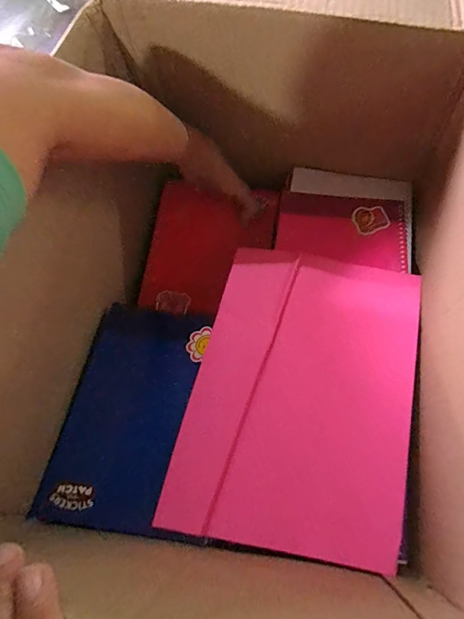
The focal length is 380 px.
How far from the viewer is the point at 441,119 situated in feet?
1.17

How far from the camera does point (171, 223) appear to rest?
1.619 feet

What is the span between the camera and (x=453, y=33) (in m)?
0.29

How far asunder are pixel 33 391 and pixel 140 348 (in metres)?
0.10

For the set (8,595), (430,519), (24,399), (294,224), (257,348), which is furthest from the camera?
(294,224)

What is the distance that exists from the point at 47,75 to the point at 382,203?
1.106 ft

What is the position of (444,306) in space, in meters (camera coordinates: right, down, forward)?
(0.188, -0.003, 0.308)

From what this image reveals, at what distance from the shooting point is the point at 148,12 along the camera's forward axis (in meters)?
0.35

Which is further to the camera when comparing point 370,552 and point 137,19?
point 137,19

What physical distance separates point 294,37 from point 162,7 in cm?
11.6

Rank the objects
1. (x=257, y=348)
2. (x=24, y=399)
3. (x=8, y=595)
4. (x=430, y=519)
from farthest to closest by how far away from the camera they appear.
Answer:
(x=257, y=348) → (x=24, y=399) → (x=430, y=519) → (x=8, y=595)

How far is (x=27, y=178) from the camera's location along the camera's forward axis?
254 millimetres

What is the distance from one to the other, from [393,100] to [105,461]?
448 millimetres

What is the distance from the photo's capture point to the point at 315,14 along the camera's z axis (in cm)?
31.6

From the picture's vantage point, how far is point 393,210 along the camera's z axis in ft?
1.38

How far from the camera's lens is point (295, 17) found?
1.057ft

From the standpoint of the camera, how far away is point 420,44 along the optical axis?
308 mm

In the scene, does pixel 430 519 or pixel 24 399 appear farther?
pixel 24 399

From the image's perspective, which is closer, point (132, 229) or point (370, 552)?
point (370, 552)

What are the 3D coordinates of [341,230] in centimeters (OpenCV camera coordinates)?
(13.0, -9.3, 42.6)

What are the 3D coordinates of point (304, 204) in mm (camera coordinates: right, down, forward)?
(89, -125, 444)

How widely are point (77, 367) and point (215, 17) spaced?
0.34 metres

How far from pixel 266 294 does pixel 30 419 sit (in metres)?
0.23
